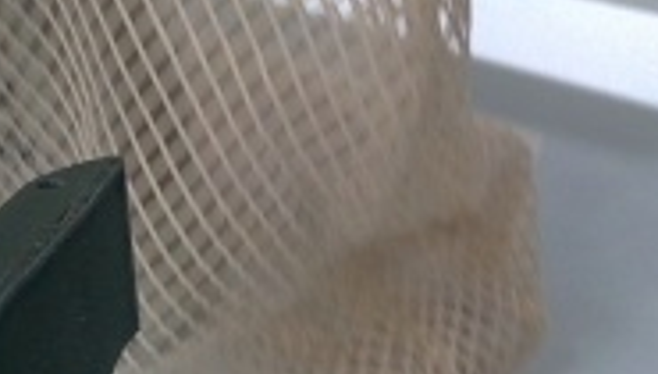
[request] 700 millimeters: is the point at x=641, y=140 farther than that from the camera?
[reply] Nope.
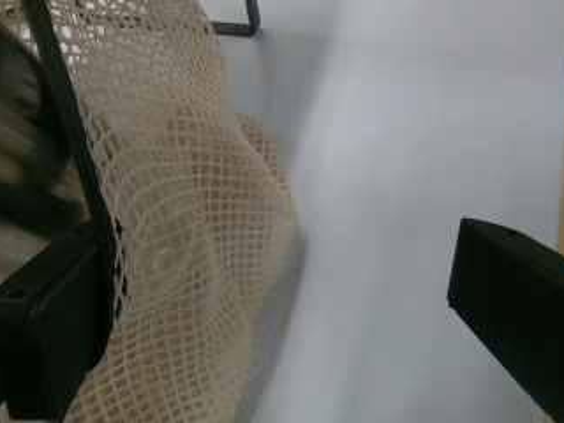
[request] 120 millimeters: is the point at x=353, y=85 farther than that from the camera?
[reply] Yep.
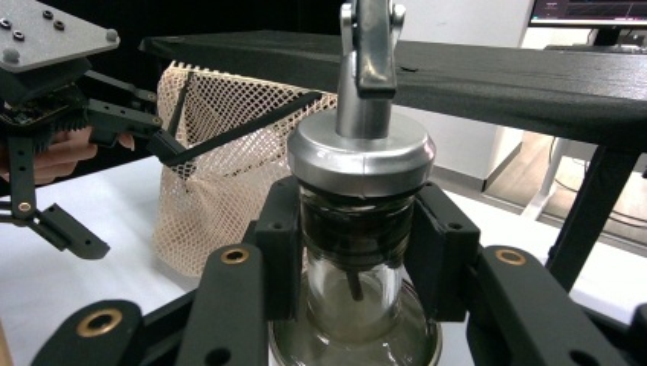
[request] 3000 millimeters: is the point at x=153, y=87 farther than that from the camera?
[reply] Nope.
